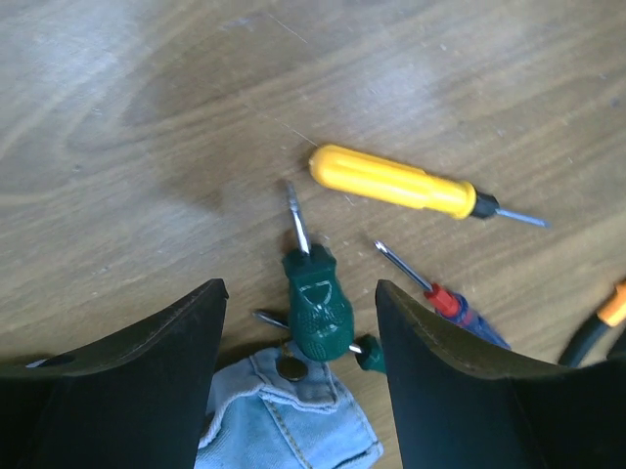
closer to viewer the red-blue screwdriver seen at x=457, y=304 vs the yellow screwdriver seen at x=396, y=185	the yellow screwdriver
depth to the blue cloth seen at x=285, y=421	187 mm
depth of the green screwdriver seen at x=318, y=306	183 mm
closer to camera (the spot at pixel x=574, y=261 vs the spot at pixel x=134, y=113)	the spot at pixel x=134, y=113
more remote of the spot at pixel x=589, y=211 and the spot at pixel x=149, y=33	the spot at pixel x=589, y=211
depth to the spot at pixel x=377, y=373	267 mm
